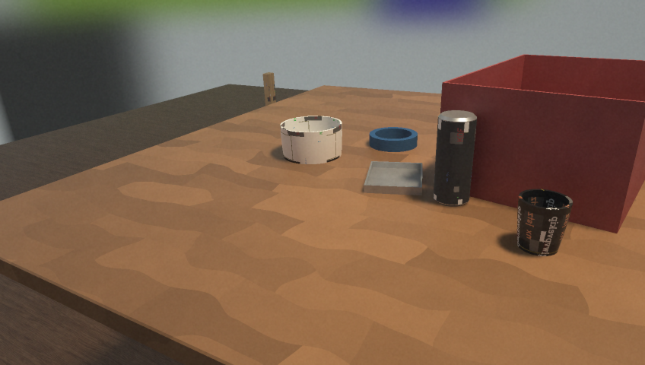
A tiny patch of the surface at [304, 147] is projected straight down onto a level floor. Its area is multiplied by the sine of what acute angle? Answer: About 2 deg.
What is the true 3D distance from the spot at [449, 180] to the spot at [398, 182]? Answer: About 11.7 cm.
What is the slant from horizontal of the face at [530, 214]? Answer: About 87 deg.
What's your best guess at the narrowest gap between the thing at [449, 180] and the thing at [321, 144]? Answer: About 23.4 cm.
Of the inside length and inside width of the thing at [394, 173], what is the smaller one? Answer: About 8.5 cm.
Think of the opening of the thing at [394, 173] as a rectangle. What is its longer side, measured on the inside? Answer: About 10.6 cm.
